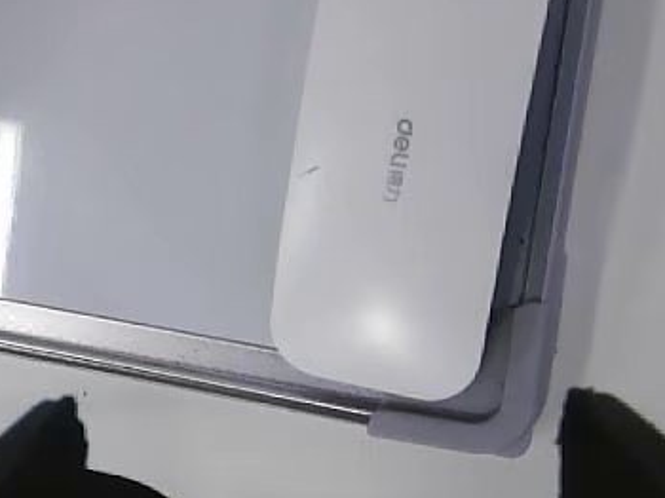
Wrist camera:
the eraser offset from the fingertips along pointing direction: 14.2 cm
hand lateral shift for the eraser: right by 2.9 cm
